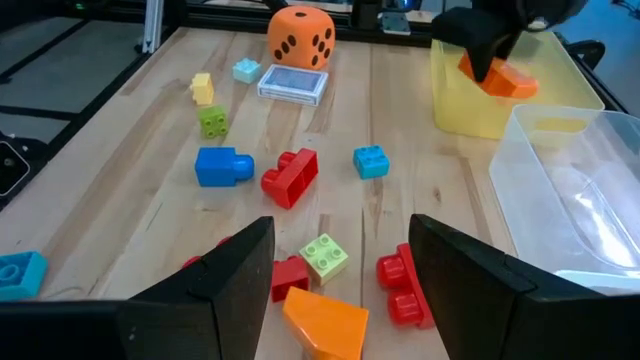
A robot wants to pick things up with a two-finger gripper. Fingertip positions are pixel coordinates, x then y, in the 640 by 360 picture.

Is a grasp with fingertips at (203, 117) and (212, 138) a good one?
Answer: Yes

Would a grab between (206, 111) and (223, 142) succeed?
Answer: Yes

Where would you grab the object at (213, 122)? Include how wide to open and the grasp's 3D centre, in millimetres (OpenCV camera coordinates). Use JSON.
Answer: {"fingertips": [[195, 123], [233, 128]], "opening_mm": 52, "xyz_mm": [-134, -68, 418]}

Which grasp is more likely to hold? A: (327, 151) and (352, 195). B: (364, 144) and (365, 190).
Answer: B

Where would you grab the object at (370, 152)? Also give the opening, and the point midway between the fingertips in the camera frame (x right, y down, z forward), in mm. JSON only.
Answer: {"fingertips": [[348, 169], [390, 161]], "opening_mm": 55, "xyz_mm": [61, -16, 383]}

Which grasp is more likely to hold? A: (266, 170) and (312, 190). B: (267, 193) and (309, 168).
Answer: A

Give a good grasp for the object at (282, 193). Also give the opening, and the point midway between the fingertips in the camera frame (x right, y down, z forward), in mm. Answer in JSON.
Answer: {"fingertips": [[265, 206], [321, 163]], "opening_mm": 88, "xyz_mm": [-25, 5, 356]}

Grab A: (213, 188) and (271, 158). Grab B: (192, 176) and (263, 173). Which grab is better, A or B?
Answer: B

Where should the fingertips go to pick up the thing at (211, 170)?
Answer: [[187, 172], [267, 174]]

